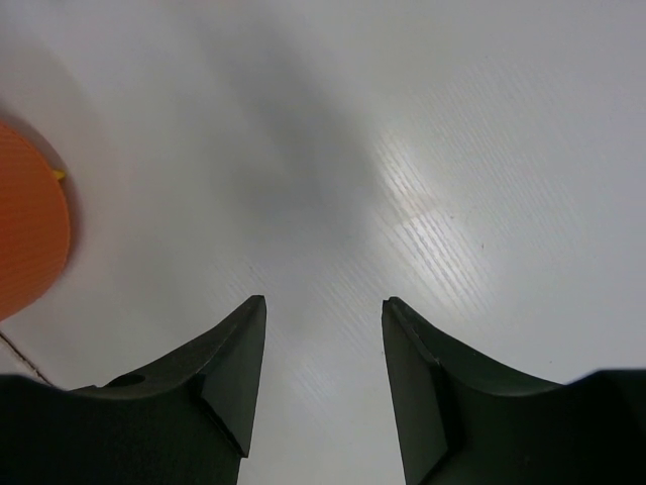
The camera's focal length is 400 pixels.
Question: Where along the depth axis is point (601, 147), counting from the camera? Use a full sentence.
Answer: The z-distance from the camera to point (601, 147) is 26.2 cm.

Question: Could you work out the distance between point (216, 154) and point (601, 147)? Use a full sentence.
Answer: Taking depth into account, point (216, 154) and point (601, 147) are 26.0 cm apart.

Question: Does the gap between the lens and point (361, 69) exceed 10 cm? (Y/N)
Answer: Y

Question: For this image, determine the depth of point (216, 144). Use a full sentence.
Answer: The distance from the camera to point (216, 144) is 27.2 cm.

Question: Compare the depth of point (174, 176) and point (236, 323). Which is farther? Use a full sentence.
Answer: In terms of distance to the camera, between point (174, 176) and point (236, 323) the larger belongs to point (174, 176).

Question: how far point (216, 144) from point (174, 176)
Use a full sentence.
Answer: The vector from point (216, 144) to point (174, 176) has a length of 3.8 cm.

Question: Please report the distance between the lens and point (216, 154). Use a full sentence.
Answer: From where the picture was taken, point (216, 154) is about 27.3 cm away.

